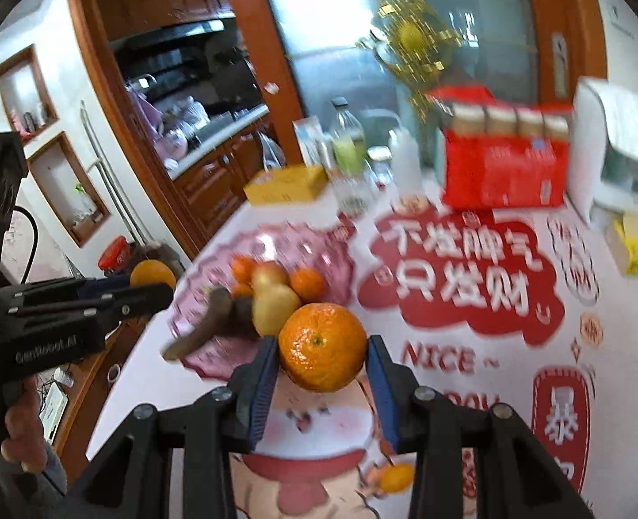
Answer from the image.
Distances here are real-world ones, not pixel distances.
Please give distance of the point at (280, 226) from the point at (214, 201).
About 120.0 centimetres

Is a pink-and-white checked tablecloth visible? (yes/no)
No

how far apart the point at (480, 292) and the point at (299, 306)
About 25.5 centimetres

